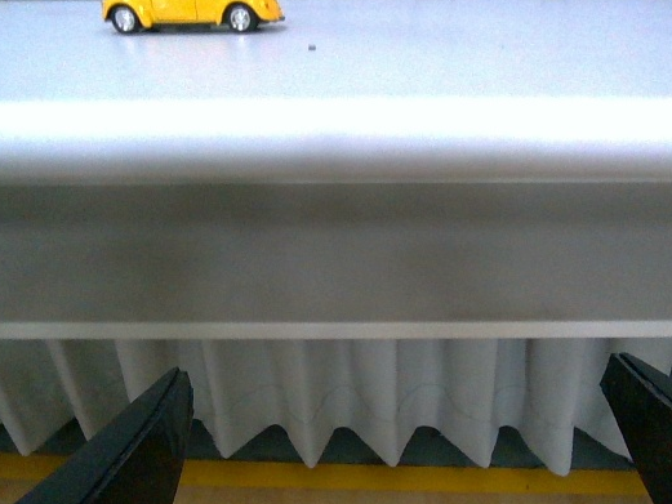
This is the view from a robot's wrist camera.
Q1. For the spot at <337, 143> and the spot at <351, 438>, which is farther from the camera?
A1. spot at <351, 438>

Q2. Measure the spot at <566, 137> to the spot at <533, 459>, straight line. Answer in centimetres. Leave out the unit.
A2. 80.9

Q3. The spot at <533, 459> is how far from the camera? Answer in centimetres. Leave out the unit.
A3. 85.8

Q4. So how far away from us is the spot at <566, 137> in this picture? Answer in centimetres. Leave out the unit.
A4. 19.6

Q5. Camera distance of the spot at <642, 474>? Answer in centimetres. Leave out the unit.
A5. 8.9

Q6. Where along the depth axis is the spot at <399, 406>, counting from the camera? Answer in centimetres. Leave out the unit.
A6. 84.7

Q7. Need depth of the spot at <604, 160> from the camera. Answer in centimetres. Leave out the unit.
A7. 19.8

